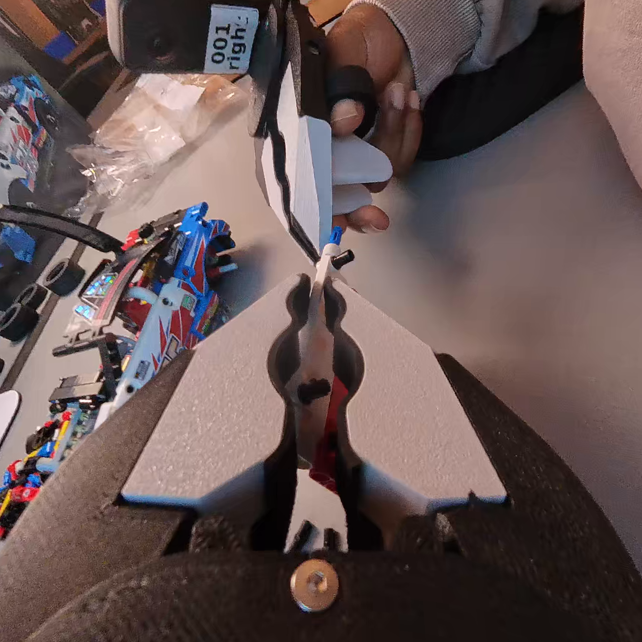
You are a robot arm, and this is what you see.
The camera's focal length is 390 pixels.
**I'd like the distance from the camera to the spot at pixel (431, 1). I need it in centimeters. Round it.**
23 centimeters

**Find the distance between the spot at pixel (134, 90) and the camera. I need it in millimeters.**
611 millimeters

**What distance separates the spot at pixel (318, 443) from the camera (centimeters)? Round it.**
13 centimeters

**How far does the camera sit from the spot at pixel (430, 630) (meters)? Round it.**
0.05 meters

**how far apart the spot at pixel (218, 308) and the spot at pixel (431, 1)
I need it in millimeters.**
237 millimeters

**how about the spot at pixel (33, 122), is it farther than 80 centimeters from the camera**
no

